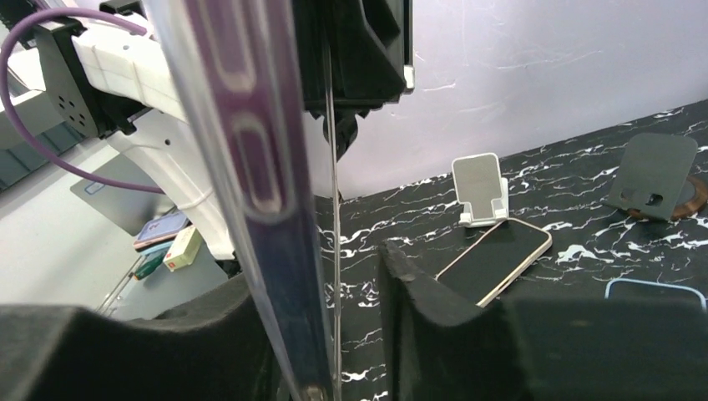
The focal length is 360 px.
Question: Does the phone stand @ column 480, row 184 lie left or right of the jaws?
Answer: right

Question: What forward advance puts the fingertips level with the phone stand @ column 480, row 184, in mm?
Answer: 270

